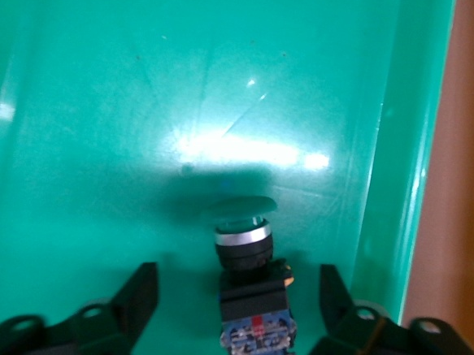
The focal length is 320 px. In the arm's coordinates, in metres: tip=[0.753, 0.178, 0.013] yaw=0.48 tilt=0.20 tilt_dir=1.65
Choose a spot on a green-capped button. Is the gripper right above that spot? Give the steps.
Green-capped button: pixel (243, 245)
Where the gripper would land: (241, 275)
Error right in the image ≈ 0.001 m
Error up in the image ≈ 0.019 m
Image right, in the arm's axes = (cos(yaw), sin(yaw)) = (cos(0.48), sin(0.48)) = (0.887, 0.462)
Image up, in the arm's axes = (-sin(yaw), cos(yaw)) = (-0.462, 0.887)
Move = error right * image right + error up * image up = 0.001 * (0.887, 0.462) + 0.019 * (-0.462, 0.887) = (-0.008, 0.017) m
New position = tip + move = (0.753, 0.178) + (-0.008, 0.017) = (0.745, 0.195) m
Length of the move = sqrt((-0.008)^2 + 0.017^2) = 0.019 m
Lined up (within 0.02 m)? 0.019 < 0.02, so yes
